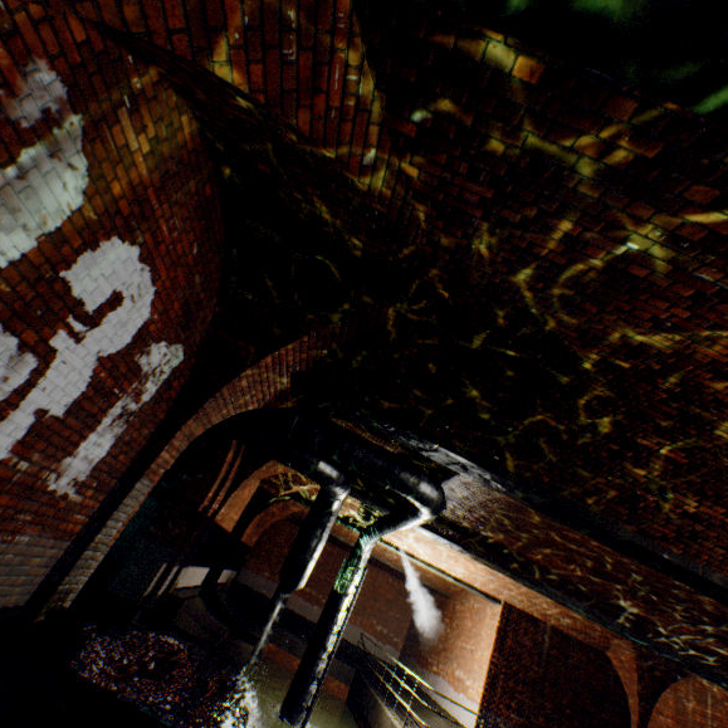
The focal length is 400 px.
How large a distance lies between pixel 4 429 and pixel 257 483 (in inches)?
445

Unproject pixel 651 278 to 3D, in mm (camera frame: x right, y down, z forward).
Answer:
(1974, -587, 2785)

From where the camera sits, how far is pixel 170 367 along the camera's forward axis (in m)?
4.71

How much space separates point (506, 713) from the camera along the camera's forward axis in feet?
41.1

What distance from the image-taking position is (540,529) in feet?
26.0

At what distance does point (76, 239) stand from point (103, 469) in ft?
8.95

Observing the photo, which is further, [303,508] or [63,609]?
[303,508]

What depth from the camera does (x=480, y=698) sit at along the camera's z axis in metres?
12.6

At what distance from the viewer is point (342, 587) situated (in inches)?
525

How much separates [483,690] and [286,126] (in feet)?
52.6

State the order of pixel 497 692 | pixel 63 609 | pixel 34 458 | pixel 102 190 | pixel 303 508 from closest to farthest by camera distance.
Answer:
pixel 102 190 < pixel 34 458 < pixel 63 609 < pixel 497 692 < pixel 303 508

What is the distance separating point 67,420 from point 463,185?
376 cm

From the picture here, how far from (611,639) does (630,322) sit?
14.3 m

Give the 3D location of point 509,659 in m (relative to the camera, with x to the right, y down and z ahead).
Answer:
(4.71, 9.56, 13.19)

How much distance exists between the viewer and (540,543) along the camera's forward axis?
8.54 meters

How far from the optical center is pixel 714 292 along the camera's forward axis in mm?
2662

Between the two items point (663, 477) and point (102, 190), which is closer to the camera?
point (102, 190)

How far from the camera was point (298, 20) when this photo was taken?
2.08m

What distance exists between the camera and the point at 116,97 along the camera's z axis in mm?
2528

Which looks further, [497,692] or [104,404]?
[497,692]

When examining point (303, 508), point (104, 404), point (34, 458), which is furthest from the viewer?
point (303, 508)

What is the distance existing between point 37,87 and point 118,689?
7.32 meters

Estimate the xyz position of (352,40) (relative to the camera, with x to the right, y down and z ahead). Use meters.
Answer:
(-0.06, -1.78, 2.20)
